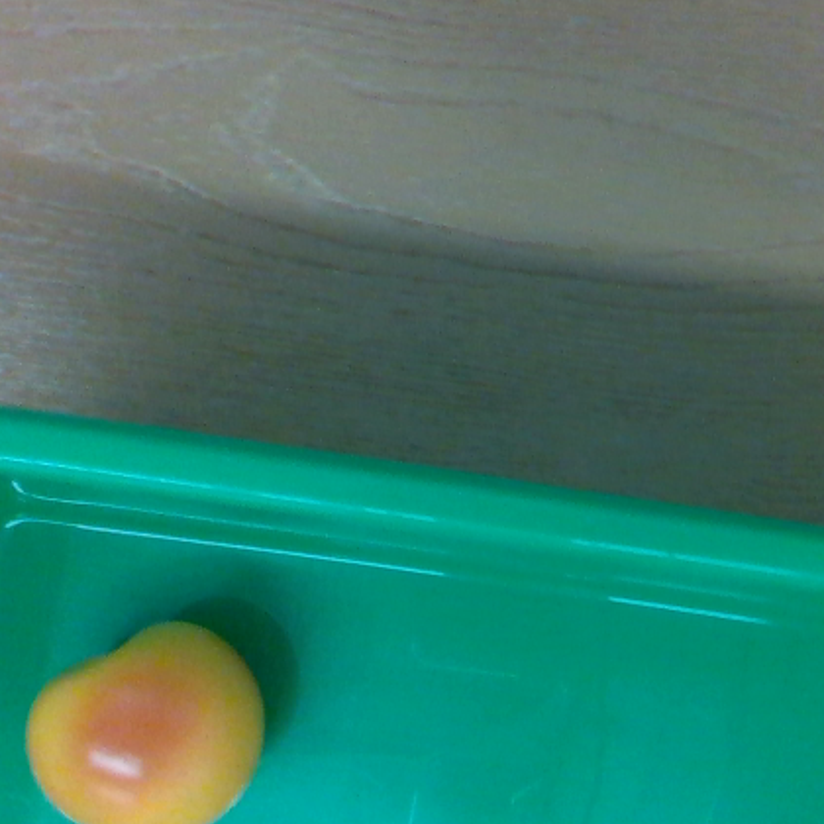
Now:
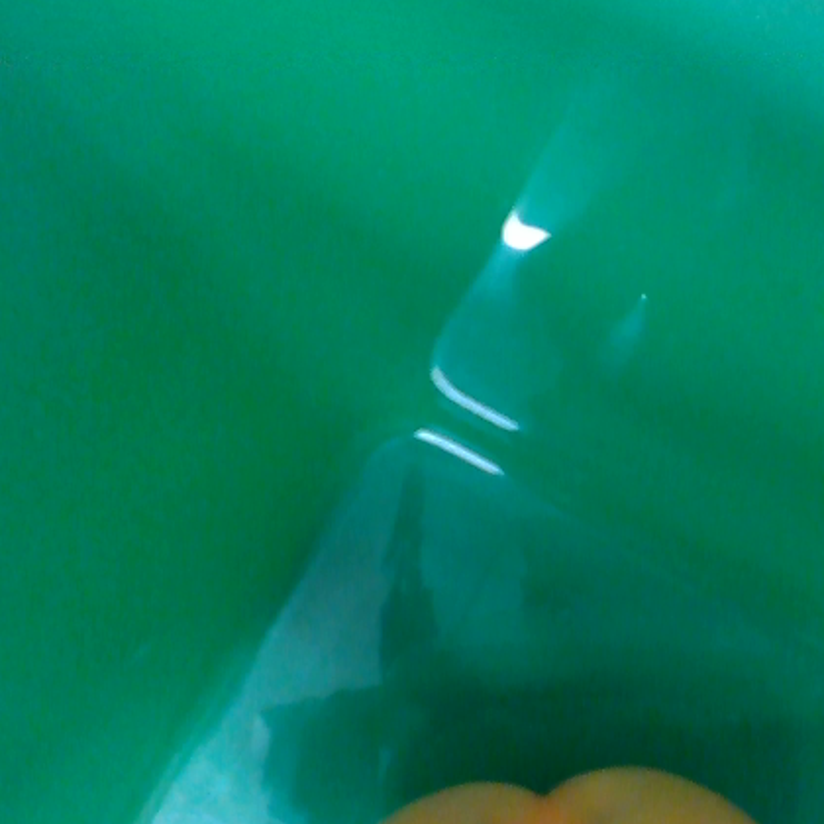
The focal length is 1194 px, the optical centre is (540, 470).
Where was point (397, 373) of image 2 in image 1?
[1, 497]
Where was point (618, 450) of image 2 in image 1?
[116, 492]
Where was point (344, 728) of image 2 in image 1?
[40, 660]
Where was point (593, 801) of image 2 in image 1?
[131, 641]
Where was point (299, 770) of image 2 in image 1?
[27, 686]
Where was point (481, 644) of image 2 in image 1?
[88, 600]
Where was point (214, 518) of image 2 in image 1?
out of view
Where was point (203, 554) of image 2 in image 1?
out of view
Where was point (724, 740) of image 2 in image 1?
[210, 599]
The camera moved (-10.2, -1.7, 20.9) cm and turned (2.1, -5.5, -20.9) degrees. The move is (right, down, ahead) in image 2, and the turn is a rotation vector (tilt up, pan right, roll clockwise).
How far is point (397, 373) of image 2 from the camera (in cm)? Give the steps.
In image 1: (1, 497)
Lens distortion: small
With the camera's turn undone = (1, 497) rotated by (-2.1, 5.5, 20.9) degrees = (149, 371)
Disparity in x = 149 − 397 = -248 px
Pixels from centre = 149 − 540 = -391 px
Depth = (focal length × move right − pixels from centre × move ahead) ÷ disparity = (1194 × (-10.2) − (-391) × 20.9) ÷ (-248) = (-12178.8 − (-8171.9)) ÷ (-248) = -4006.9 ÷ (-248) = 16.2 cm
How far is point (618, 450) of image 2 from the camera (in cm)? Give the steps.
In image 1: (116, 492)
Lens distortion: small
With the camera's turn undone = (116, 492) rotated by (-2.1, 5.5, 20.9) degrees = (251, 406)
Disparity in x = 251 − 618 = -367 px
Pixels from centre = 251 − 540 = -289 px
Depth = (focal length × move right − pixels from centre × move ahead) ÷ disparity = (1194 × (-10.2) − (-289) × 20.9) ÷ (-367) = (-12178.8 − (-6040.1)) ÷ (-367) = -6138.7 ÷ (-367) = 16.7 cm
